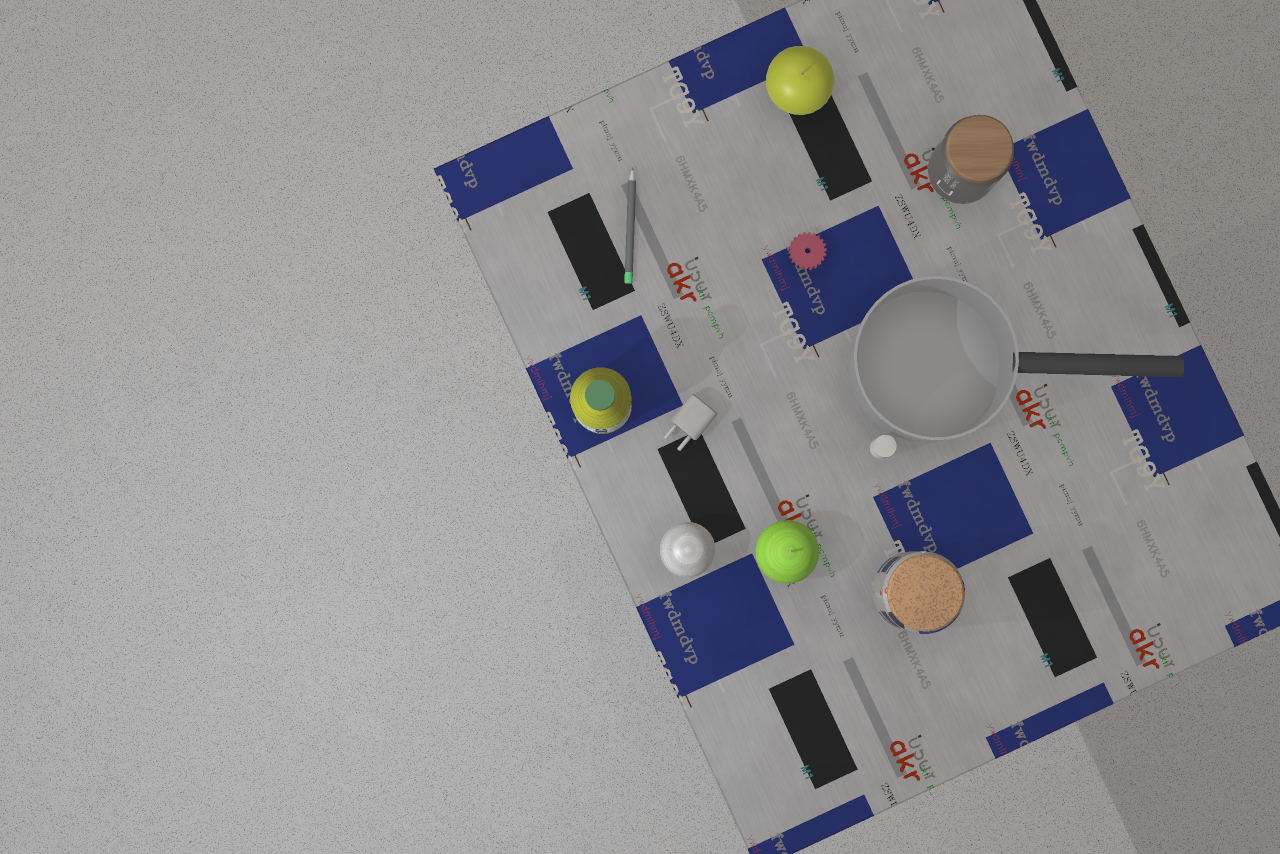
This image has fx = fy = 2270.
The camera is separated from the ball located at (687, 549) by 2.37 m.
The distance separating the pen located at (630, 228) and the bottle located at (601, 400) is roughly 0.24 m.
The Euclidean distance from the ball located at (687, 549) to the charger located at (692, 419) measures 0.14 m.
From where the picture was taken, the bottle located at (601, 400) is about 2.29 m away.
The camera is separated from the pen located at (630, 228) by 2.44 m.
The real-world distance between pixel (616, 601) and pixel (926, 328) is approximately 0.82 m.
